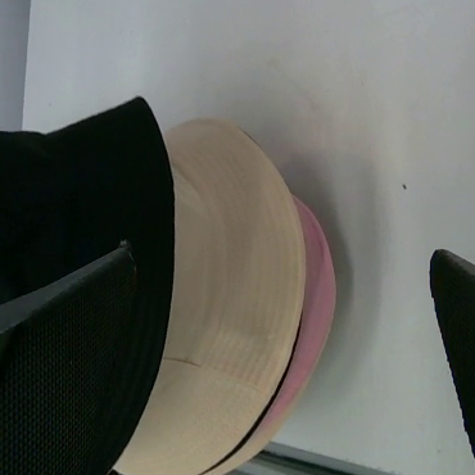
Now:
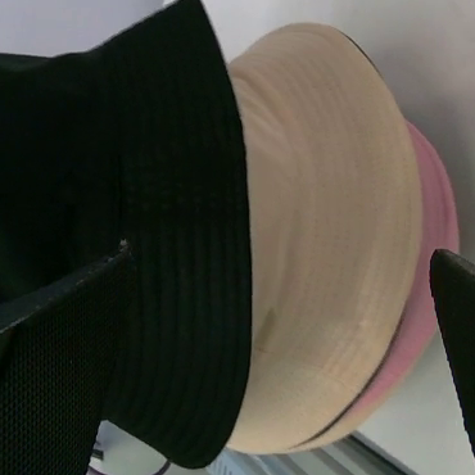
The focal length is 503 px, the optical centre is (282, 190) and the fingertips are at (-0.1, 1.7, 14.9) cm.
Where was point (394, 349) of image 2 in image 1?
[295, 358]
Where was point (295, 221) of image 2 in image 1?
[212, 261]
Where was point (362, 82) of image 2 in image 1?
[248, 154]
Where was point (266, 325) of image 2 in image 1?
[193, 344]
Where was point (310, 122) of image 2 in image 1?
[214, 187]
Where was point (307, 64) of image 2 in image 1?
[210, 146]
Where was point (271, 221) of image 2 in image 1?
[194, 262]
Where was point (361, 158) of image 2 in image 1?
[255, 210]
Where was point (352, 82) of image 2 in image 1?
[241, 154]
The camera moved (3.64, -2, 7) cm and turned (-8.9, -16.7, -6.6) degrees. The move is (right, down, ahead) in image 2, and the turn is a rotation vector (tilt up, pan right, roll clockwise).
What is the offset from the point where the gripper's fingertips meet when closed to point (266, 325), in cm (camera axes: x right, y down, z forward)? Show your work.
Match in image 1: (193, 344)
Lens distortion: small
Corrected for the turn = (193, 344) rotated by (8.9, 16.7, 6.6) degrees = (329, 258)
Parallax in y = 258 - 325 = -67 px
Pixels from centre = 258 - 190 = 68 px
Depth = (focal length · move down - pixels from centre · move ahead) / parallax = (503 · (-2) - 68 · 7) / (-67) = (-1006 - 476) / (-67) = -1482 / (-67) = 22.1 cm
Right of the camera = (x - centre x) · depth / focal length = (266 - 282) · 22.1 / 503 = -0.7 cm
Down from the camera = (y - centre y) · depth / focal length = (325 - 190) · 22.1 / 503 = 5.9 cm
Offset = (right, down, depth) - fingertips = (-0.7, 5.9, 22.1) - (-0.1, 1.7, 14.9) = (-0.6, 4.2, 7.2) cm
Between the fingers? no
